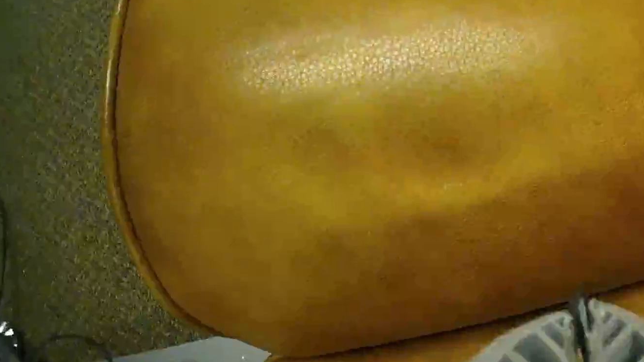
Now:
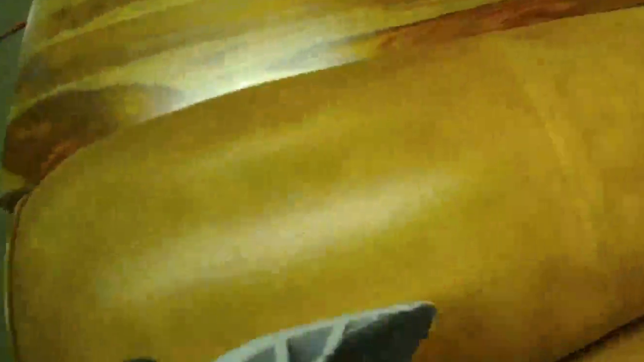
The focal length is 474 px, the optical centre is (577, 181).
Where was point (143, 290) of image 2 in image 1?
[340, 65]
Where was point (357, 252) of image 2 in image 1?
[612, 74]
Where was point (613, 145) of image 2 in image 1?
out of view
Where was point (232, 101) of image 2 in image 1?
out of view
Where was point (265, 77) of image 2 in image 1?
out of view
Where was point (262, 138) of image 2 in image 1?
out of view
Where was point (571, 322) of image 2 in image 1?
out of view
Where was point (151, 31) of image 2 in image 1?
out of view
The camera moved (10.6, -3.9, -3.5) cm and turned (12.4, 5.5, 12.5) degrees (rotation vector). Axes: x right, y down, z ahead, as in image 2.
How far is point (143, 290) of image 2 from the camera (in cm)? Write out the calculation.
Same point in image 1: (340, 65)
Lens distortion: too large to triangulate
Depth by eye: about 19.9 cm
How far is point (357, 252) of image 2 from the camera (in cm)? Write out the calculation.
Same point in image 1: (612, 74)
Lens distortion: small
Corrected for the turn = (612, 74) rotated by (-12.4, -5.5, -12.5) degrees = (554, 178)
Disparity in x = 554 - 357 = 197 px
Pixels from centre = 554 - 577 = -23 px
Depth = (focal length * move right - pixels from centre * move ahead) / disparity = (474 * 10.6 - (-23) * (-3.5)) / 197 = (5024.4 - 80.5) / 197 = 4943.9 / 197 = 25.1 cm
